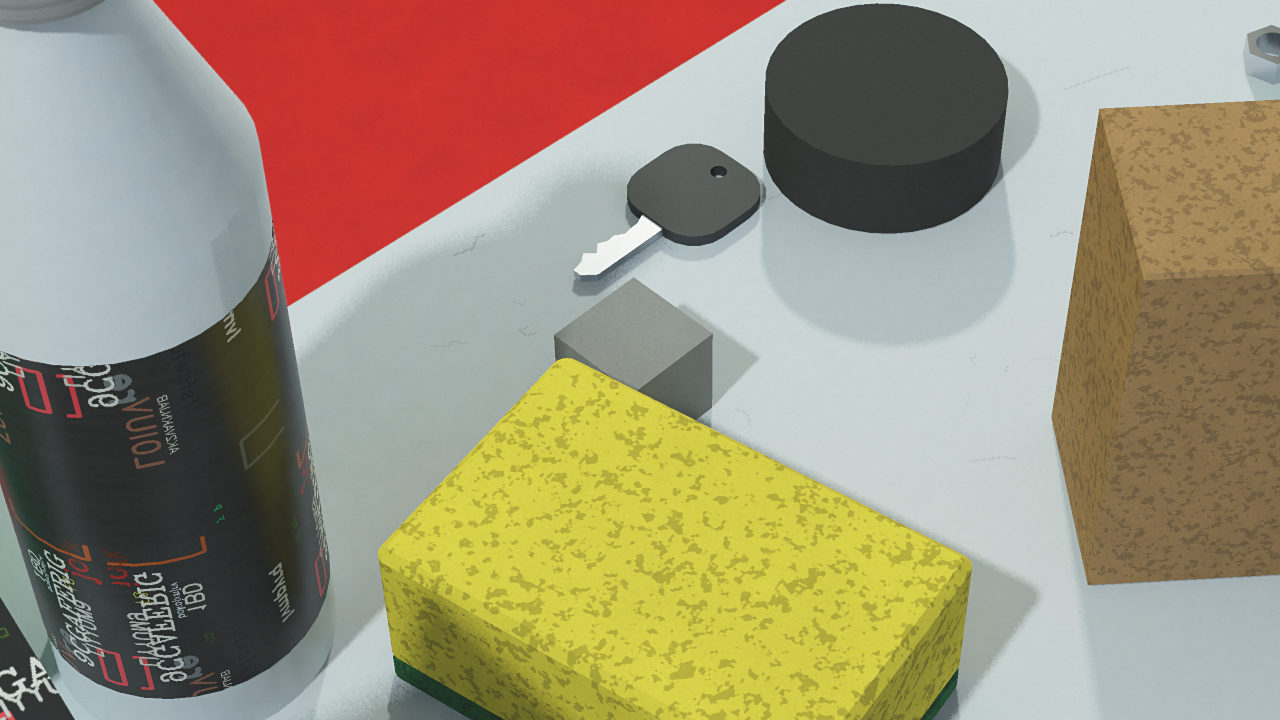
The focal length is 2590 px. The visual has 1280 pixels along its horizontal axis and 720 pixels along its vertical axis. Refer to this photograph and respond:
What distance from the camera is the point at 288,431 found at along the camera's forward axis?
47.4cm

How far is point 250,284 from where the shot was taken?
0.44 metres

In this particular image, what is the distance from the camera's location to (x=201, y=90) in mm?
423

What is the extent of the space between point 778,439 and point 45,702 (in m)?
0.27

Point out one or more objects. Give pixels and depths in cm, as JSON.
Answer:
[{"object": "cap", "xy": [884, 117], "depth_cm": 59.8}, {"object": "key", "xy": [679, 205], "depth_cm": 60.7}]

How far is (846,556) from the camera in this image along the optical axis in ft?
1.60

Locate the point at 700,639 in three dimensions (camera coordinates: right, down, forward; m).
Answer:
(0.011, 0.051, 0.477)

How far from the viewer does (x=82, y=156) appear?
1.337 ft

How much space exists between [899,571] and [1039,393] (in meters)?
0.10

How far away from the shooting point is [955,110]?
600 millimetres

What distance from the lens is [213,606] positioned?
0.48 m

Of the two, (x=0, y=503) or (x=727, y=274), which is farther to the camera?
(x=727, y=274)

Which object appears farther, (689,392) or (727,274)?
(727,274)

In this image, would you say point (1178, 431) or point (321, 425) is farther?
point (321, 425)

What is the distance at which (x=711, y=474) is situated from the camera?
1.651 ft

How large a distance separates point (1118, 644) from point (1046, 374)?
2.91 inches

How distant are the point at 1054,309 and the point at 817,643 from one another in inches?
5.59

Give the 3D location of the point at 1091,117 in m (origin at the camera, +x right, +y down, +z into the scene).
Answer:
(0.110, -0.059, 0.630)
